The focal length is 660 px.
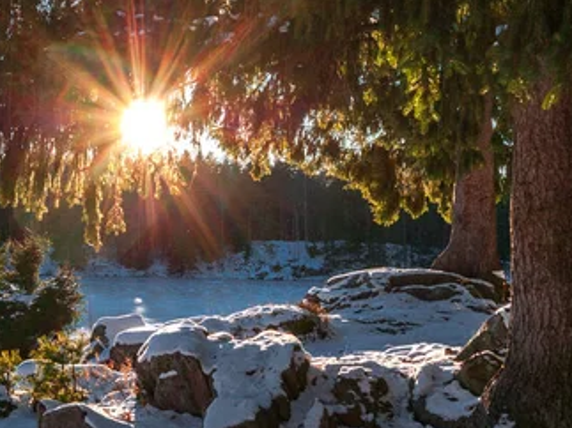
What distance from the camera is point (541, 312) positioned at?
16.9ft

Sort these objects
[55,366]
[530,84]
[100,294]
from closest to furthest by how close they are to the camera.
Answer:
[530,84]
[55,366]
[100,294]

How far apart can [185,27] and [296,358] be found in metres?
3.30

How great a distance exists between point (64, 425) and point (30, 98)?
3328 millimetres

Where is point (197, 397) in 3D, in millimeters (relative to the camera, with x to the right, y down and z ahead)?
(-862, 1777, 6270)

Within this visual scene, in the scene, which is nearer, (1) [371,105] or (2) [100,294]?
(1) [371,105]

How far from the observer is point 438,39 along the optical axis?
4.72m

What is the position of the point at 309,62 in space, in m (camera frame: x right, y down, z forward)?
(0.20, -1.44, 6.34)

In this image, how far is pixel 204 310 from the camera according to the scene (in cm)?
2660

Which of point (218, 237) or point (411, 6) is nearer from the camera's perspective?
point (411, 6)

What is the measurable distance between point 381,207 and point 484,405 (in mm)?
7350

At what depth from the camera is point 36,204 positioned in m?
7.81

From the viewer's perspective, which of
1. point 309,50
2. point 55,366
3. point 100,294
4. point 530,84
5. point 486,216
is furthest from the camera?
point 100,294

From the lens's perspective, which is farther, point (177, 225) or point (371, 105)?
point (177, 225)

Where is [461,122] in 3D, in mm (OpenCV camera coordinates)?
(1523, -801, 6032)

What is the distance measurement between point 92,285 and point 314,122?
123ft

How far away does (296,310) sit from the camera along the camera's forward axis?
9507 millimetres

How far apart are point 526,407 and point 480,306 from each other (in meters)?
6.57

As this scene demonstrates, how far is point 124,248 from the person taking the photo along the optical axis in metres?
61.1

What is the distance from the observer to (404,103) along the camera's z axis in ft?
21.5

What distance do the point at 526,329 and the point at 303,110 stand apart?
3484mm

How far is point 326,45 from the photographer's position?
6214 mm

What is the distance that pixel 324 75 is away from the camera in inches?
259
